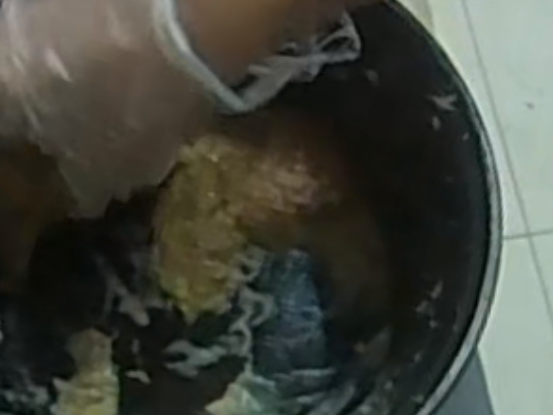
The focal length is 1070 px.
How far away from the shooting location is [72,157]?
15.35 inches

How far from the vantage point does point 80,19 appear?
0.375m

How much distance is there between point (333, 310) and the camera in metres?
0.516

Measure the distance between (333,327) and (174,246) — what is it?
85 millimetres

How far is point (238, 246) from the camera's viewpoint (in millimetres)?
505

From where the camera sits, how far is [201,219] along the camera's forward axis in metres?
0.498

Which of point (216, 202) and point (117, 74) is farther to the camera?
point (216, 202)

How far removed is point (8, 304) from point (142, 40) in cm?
18.4

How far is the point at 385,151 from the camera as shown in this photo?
1.590ft

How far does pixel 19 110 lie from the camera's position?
377mm

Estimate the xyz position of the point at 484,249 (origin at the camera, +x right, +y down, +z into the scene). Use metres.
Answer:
(0.073, 0.015, 0.391)

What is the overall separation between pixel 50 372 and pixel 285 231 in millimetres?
129

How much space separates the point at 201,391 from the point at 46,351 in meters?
0.075

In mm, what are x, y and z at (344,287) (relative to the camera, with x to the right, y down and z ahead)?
(31, 38, 514)

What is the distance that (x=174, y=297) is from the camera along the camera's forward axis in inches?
19.61

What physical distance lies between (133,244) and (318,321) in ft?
0.309

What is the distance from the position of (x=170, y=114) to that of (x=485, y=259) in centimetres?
12.3

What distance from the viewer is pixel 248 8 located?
359mm

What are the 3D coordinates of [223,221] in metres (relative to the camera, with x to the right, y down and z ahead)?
(-0.025, 0.007, 0.502)
